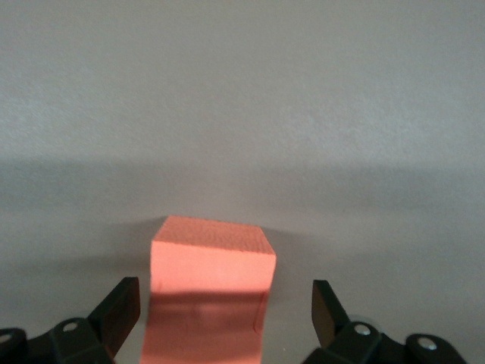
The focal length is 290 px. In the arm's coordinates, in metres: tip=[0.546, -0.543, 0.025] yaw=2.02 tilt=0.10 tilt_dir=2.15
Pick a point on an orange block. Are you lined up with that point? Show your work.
Orange block: at (213, 267)
Spot straight below the gripper: (226, 296)
Gap right in the picture ~ -0.006 m
Gap up in the picture ~ 0.027 m
Picture right, in the arm's axes = (cos(yaw), sin(yaw)) = (cos(2.02), sin(2.02)) = (-0.434, 0.901)
Picture up, in the arm's axes = (-sin(yaw), cos(yaw)) = (-0.901, -0.434)
Move = gap right * picture right + gap up * picture up = -0.006 * (-0.434, 0.901) + 0.027 * (-0.901, -0.434) = (-0.022, -0.017) m
New position = tip + move = (0.546, -0.543) + (-0.022, -0.017) = (0.524, -0.560) m
Distance to move = sqrt((-0.022)**2 + (-0.017)**2) = 0.028 m
Lined up (within 0.02 m)? 0.028 >= 0.02, so no
